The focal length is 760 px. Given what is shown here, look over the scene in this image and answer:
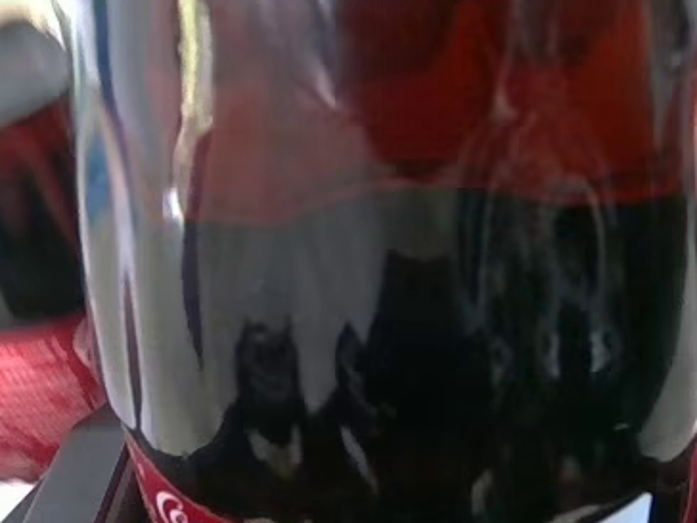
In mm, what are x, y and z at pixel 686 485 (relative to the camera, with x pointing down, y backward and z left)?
(19, -62, -28)

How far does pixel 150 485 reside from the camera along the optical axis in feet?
0.196

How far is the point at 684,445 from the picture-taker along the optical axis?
59mm

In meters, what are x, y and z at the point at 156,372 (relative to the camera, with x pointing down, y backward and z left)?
(0.008, -0.055, 0.014)

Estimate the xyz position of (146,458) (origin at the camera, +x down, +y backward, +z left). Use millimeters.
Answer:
(16, -58, 16)

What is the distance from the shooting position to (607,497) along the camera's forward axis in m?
0.054

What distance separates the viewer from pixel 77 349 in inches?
3.84

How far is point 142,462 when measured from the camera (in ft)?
0.196

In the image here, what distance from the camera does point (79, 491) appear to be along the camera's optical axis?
66 millimetres

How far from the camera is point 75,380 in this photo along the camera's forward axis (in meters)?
0.098

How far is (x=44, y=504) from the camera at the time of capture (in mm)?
64

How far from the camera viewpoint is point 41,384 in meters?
0.098
